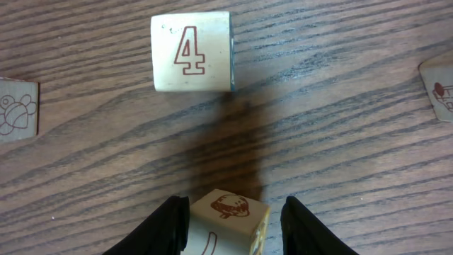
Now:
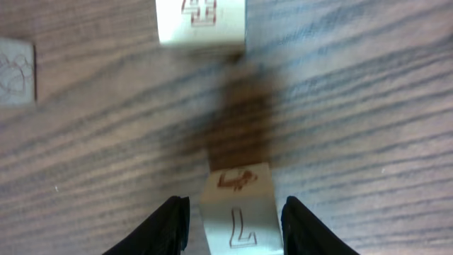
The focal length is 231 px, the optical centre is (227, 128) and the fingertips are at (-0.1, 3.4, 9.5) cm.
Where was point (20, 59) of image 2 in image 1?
[26, 99]
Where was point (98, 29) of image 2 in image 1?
[99, 70]
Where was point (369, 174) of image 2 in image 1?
[349, 202]
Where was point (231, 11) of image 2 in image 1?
[218, 65]
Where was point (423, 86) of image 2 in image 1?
[392, 123]
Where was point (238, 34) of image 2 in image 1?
[224, 83]
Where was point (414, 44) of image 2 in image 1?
[382, 86]
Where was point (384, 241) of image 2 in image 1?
out of view
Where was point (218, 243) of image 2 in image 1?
out of view
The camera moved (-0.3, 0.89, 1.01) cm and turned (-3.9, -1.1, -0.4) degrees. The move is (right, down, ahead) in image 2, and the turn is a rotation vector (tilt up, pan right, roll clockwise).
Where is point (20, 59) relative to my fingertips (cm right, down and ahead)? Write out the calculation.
In image 1: (26, 99)
Lens distortion: small
With the camera's turn undone = (26, 99) rotated by (3.9, 1.1, 0.4) degrees = (32, 82)
Parallax in y = 82 − 59 = 23 px
Pixels from centre = 82 − 128 = -46 px
Depth = (focal length × move down − pixels from centre × move ahead) ÷ parallax = (231 × 0.89 − (-46) × 1.01) ÷ 23 = (205.59 − (-46.46)) ÷ 23 = 252.05 ÷ 23 = 11.0 cm
Right of the camera = (x − centre x) × depth ÷ focal length = (20 − 227) × 11.0 ÷ 231 = -9.9 cm
Down from the camera = (y − centre y) × depth ÷ focal length = (59 − 128) × 11.0 ÷ 231 = -3.3 cm
From the fingertips = (right, down, depth) − fingertips = (-9.9, -3.3, 11.0) − (-0.1, 3.4, 9.5) = (-9.8, -6.7, 1.5) cm
Would the fingertips close on that exact spot? no
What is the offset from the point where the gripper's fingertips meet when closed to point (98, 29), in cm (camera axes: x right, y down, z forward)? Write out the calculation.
In image 1: (99, 70)
Lens distortion: small
With the camera's turn undone = (99, 70) rotated by (3.9, 1.1, 0.4) degrees = (103, 53)
Parallax in y = 53 − 29 = 24 px
Pixels from centre = 53 − 128 = -75 px
Depth = (focal length × move down − pixels from centre × move ahead) ÷ parallax = (231 × 0.89 − (-75) × 1.01) ÷ 24 = (205.59 − (-75.75)) ÷ 24 = 281.34 ÷ 24 = 11.7 cm
Right of the camera = (x − centre x) × depth ÷ focal length = (98 − 227) × 11.7 ÷ 231 = -6.5 cm
Down from the camera = (y − centre y) × depth ÷ focal length = (29 − 128) × 11.7 ÷ 231 = -5.0 cm
From the fingertips = (right, down, depth) − fingertips = (-6.5, -5.0, 11.7) − (-0.1, 3.4, 9.5) = (-6.4, -8.4, 2.2) cm
Would the fingertips close on that exact spot? no
